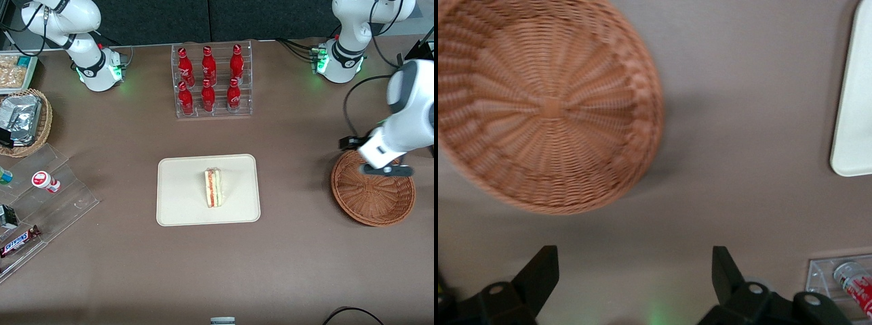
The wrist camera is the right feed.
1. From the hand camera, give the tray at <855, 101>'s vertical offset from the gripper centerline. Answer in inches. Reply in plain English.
About 4.2 inches up.
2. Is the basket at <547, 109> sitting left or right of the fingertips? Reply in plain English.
Confirmed: left.
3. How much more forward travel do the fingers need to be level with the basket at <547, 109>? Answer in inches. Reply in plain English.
I'd say 8.5 inches.
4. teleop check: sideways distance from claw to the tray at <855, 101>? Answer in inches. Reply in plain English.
11.8 inches right, more or less.
